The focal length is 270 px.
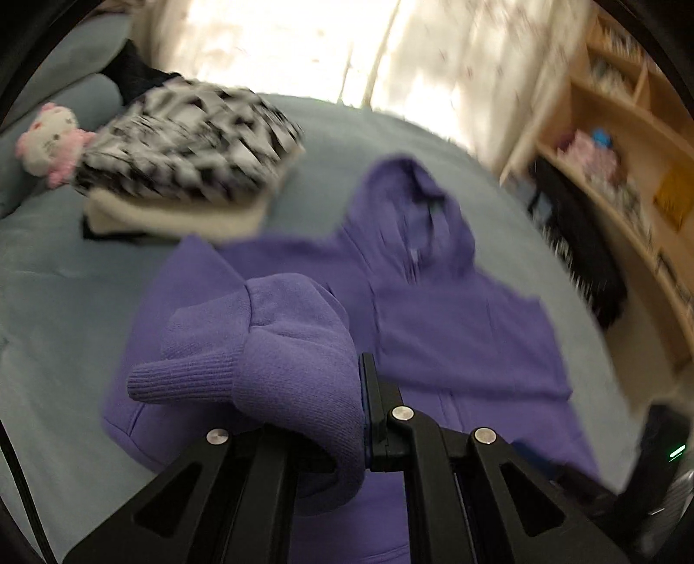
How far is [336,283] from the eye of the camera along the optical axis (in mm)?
302

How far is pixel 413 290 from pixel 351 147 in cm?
45.6

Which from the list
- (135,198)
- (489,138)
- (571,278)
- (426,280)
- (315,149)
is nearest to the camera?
(135,198)

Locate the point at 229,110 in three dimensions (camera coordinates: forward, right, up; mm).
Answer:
(313, -181, 285)

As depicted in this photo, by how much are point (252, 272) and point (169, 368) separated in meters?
0.200

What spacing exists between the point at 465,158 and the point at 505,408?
1025 mm

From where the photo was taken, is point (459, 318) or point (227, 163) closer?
point (227, 163)

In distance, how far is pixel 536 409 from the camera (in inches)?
10.45

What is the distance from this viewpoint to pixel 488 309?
36.2cm

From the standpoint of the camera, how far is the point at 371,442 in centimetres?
6.9

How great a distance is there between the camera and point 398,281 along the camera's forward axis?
338 millimetres

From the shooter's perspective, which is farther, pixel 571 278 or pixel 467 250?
pixel 571 278

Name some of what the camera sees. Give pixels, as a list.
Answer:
- pink-and-white plush toy [48, 139]

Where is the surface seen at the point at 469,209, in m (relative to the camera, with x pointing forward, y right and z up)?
(0.592, 0.303, 0.214)

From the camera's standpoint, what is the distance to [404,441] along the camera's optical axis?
0.069 metres

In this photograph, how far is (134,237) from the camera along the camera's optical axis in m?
0.265

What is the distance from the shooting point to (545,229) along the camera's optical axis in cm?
93.6

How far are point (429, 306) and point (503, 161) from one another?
127.4cm
